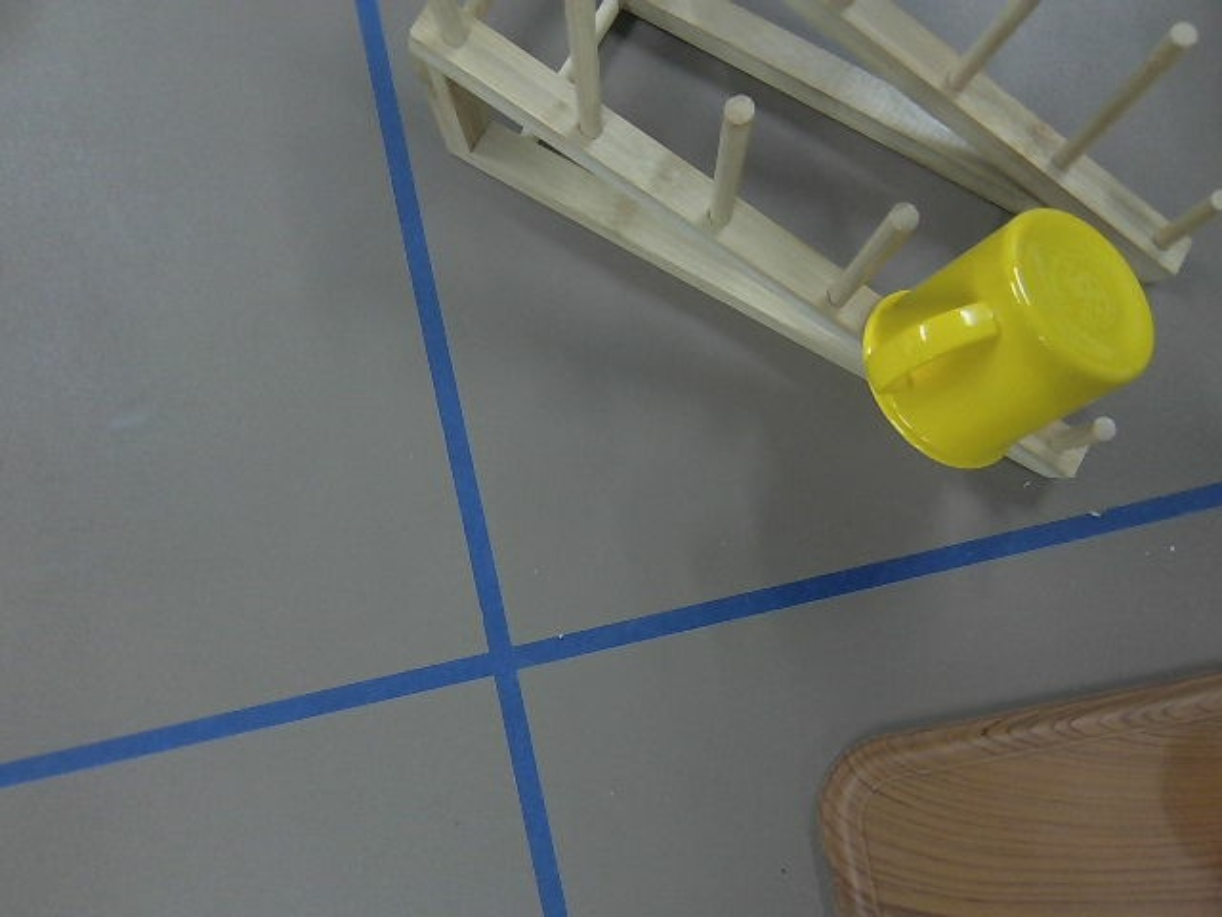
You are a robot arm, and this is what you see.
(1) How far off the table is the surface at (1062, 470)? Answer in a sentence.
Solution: It's 0.017 m up.
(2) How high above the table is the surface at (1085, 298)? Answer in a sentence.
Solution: Its height is 0.110 m.
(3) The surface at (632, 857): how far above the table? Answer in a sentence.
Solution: It's 0.000 m up.
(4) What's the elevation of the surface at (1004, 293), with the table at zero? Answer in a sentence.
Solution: It's 0.115 m up.
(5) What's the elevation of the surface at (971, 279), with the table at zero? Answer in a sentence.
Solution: It's 0.102 m up.
